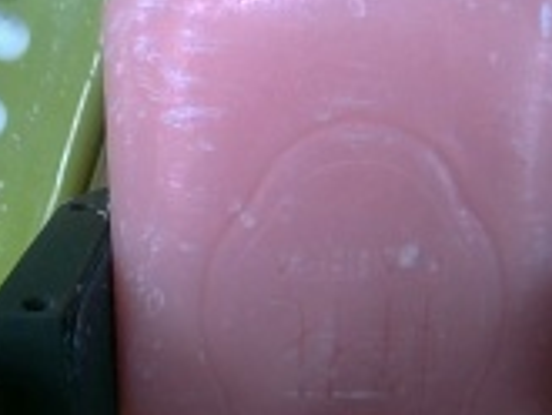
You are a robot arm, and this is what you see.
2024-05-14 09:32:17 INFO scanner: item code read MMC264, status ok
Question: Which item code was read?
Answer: The item code read was MMC264.

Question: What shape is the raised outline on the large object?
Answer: It is a rounded outline with a domed top and curved, bulging sides.

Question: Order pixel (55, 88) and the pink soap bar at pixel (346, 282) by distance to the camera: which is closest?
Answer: the pink soap bar at pixel (346, 282)

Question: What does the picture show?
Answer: A close-up of a smooth pink object, likely a bar of soap, with an embossed emblem, beside a black gripper part and a green surface with pale spots.

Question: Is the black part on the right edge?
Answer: No, it's on the left.

